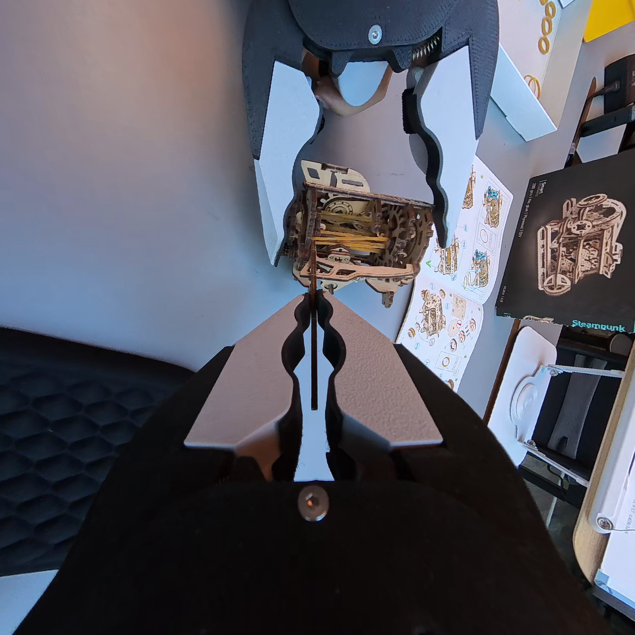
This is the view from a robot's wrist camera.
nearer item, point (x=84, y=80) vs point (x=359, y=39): Point (x=359, y=39)
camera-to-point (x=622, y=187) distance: 28.9 centimetres
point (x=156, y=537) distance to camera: 4.6 centimetres
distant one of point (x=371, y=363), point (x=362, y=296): Point (x=362, y=296)
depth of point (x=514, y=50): 31.7 centimetres
